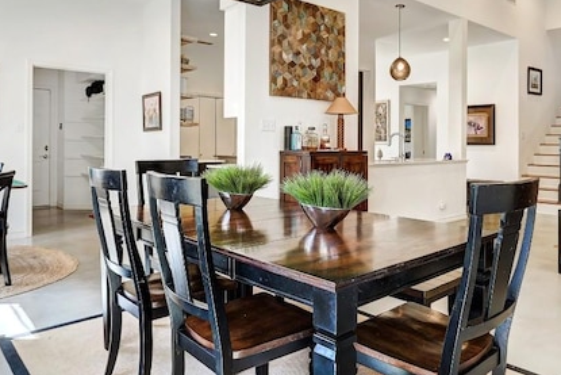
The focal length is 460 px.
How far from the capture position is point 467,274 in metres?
1.32

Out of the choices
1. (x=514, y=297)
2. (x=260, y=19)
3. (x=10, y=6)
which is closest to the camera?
(x=514, y=297)

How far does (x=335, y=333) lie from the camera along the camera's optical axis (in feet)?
4.45

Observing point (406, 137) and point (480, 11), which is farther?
point (406, 137)

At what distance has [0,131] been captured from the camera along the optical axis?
575 centimetres

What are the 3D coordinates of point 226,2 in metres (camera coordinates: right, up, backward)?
(-0.53, 1.85, -4.58)

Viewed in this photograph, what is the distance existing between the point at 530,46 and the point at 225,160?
5813 mm

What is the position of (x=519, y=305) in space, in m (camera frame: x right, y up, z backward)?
(1.70, -0.84, -3.16)

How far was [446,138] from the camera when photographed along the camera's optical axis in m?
6.94

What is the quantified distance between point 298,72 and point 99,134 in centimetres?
518

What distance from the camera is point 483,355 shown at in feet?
5.01

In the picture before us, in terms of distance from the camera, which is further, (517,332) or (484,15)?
(484,15)

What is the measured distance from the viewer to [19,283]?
4040 mm

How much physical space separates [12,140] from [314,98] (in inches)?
142

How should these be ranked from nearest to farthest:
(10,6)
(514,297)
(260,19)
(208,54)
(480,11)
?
(514,297), (260,19), (10,6), (480,11), (208,54)

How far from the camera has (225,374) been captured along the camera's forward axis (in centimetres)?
159

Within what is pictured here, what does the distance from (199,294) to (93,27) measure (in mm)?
5170

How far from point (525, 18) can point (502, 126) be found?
2.00 metres

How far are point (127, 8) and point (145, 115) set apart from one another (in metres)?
1.48

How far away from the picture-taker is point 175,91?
19.3 ft

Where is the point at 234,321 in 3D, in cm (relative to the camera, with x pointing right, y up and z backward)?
(-17, -51, -185)

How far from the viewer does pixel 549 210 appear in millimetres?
6995

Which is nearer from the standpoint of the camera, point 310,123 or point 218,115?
point 310,123
